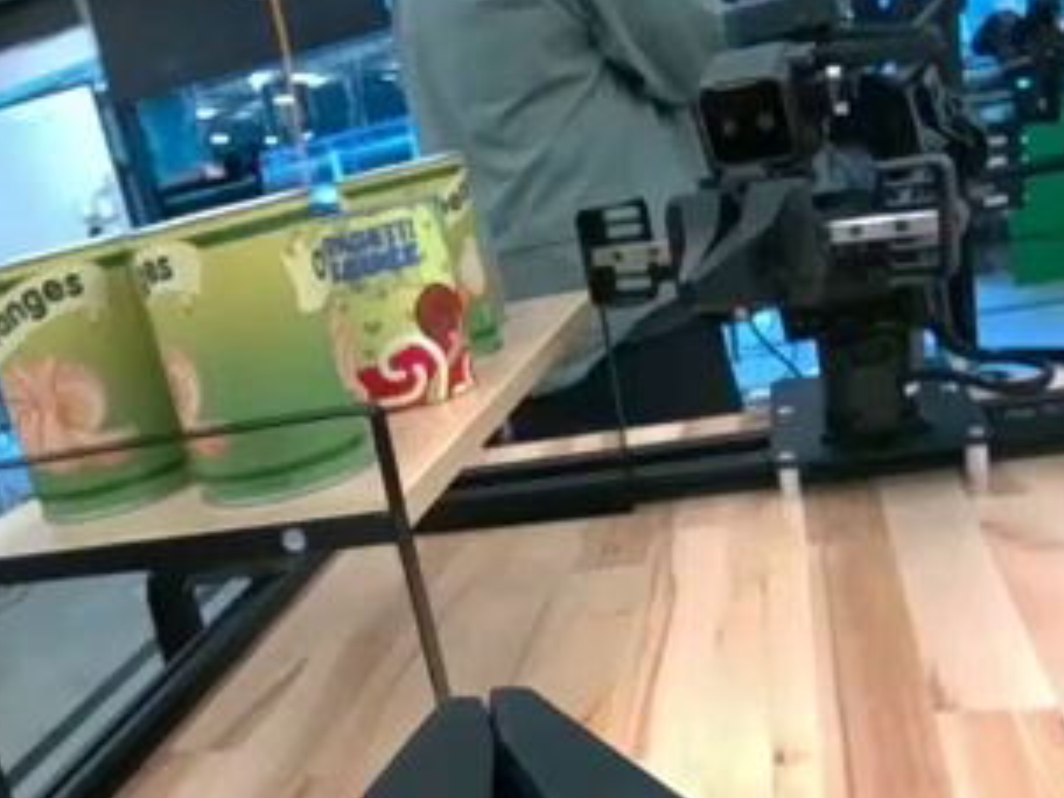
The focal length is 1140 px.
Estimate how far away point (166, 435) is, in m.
0.409
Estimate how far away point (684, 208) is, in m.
0.556
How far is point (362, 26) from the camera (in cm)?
399.6
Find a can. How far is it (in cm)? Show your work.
Position in the image: (57, 302)
Opposite edges: (3, 405), (154, 360)
Size in the image = √((154 − 3)² + (405 − 360)²) = 158 px
Real size ≈ 6.1 cm
Depth = focal length × real size / size in the image = 1140 × 6.1 / 158 = 44.0 cm
